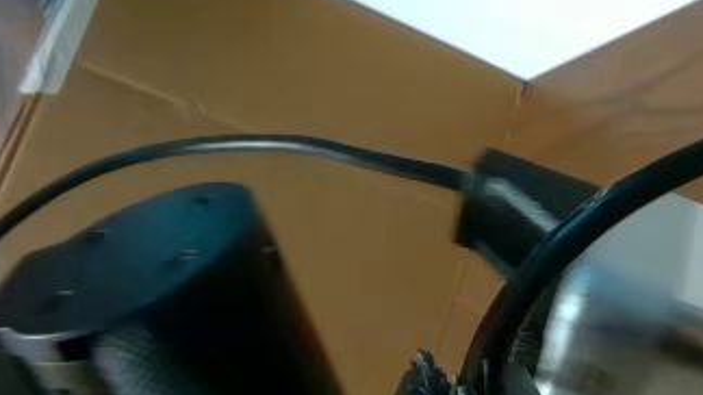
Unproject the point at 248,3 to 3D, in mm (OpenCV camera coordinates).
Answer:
(-135, -262, 959)

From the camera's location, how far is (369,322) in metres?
0.961

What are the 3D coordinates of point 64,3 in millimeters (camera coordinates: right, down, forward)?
(-354, -243, 916)

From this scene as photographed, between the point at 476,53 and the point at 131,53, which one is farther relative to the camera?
the point at 476,53

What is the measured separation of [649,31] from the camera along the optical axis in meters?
0.717

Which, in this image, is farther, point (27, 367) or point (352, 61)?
point (352, 61)

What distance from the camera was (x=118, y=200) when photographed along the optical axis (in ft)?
2.977

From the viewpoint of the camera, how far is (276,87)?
959 mm

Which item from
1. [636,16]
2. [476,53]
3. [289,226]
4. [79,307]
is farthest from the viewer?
[476,53]

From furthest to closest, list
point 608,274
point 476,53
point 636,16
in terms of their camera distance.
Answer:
point 476,53 > point 636,16 > point 608,274

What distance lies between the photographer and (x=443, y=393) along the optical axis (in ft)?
0.286

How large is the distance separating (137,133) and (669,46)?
64.1 centimetres

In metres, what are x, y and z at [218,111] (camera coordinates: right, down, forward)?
(-0.169, -0.113, 0.941)

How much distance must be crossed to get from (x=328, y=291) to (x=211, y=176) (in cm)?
21.3

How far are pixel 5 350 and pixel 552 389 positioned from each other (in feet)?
0.351

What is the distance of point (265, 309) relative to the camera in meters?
0.153

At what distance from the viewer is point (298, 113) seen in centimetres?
96.1

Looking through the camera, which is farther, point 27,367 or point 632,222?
point 27,367

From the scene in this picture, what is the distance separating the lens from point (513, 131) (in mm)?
1005

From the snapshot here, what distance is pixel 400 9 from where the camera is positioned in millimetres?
962

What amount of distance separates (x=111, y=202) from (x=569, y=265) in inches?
34.12

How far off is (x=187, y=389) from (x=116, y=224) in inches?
2.05
